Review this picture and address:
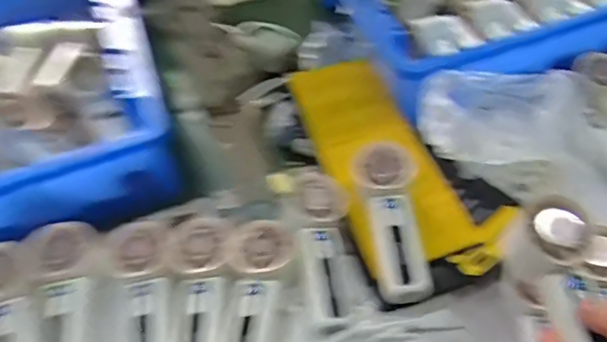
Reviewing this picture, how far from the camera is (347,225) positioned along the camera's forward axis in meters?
0.537

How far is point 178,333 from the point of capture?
0.482 metres

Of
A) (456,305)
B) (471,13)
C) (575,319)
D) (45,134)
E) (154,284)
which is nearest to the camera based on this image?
(575,319)

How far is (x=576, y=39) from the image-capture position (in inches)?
26.02

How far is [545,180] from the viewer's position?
0.540m

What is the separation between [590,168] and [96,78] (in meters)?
0.566

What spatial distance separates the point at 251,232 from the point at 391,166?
15.0 centimetres

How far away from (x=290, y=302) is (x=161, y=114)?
24.9cm

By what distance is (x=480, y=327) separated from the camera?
17.52 inches

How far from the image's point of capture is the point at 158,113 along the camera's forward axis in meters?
0.606

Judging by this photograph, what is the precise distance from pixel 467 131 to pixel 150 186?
359 mm

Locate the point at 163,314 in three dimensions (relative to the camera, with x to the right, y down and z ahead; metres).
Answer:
(-0.123, 0.131, 0.495)

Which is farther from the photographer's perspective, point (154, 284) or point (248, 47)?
point (248, 47)

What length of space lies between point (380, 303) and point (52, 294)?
0.302 meters

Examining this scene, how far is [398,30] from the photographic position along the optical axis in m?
0.649

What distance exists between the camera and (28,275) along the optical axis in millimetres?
537

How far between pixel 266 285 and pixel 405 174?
0.168 m

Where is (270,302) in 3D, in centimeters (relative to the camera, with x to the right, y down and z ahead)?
(-2.8, 12.0, 47.9)

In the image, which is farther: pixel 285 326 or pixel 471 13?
pixel 471 13

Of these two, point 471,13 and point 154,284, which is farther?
point 471,13

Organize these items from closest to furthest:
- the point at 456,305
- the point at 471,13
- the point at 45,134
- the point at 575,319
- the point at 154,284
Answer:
the point at 575,319, the point at 456,305, the point at 154,284, the point at 45,134, the point at 471,13

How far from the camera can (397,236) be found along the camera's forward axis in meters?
0.472

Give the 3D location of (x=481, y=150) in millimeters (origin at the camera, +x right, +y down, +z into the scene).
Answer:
(163, -19, 465)
